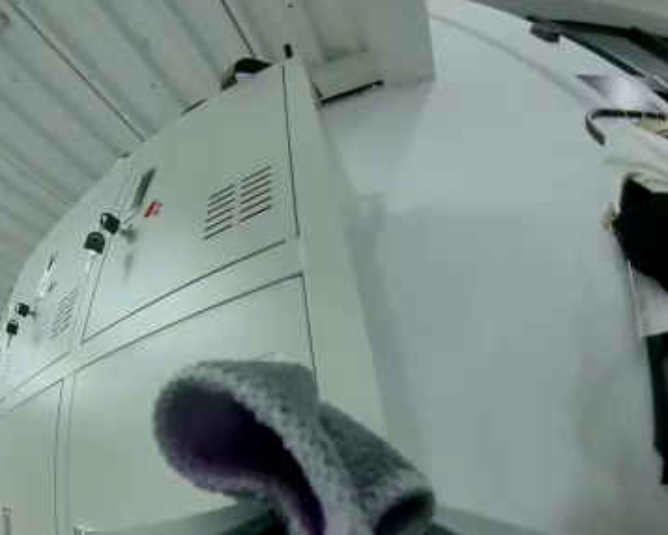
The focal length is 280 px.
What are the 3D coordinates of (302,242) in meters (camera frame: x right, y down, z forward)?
(-0.021, -0.017, 0.188)

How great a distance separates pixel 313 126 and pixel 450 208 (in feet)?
1.95

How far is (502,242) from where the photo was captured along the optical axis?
25.75 inches

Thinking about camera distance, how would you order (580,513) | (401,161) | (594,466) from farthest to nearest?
1. (401,161)
2. (594,466)
3. (580,513)

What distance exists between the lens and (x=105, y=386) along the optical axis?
18.7 cm

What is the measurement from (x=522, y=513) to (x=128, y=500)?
59.1cm

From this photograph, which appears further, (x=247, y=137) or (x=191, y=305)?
(x=247, y=137)

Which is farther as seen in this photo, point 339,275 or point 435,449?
point 435,449

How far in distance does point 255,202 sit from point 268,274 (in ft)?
0.26

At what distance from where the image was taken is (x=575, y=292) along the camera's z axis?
1.715 feet

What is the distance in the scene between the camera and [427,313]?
612 mm

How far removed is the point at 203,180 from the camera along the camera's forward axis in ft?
0.97

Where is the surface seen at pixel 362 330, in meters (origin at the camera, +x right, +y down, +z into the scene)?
(0.014, 0.031, 0.139)

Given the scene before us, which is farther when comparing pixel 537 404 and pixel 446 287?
pixel 446 287

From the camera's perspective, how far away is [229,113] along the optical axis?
1.294ft

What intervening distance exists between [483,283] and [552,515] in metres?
0.50

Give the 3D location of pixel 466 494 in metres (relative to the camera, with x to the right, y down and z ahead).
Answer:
(0.248, 0.397, 0.368)

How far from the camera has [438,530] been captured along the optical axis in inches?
2.24

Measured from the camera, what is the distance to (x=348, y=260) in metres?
0.17

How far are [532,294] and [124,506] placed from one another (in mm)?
741

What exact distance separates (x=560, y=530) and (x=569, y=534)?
0.071ft

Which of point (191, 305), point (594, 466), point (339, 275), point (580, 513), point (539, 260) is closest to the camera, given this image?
point (339, 275)

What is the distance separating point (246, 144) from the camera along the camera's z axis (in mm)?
305
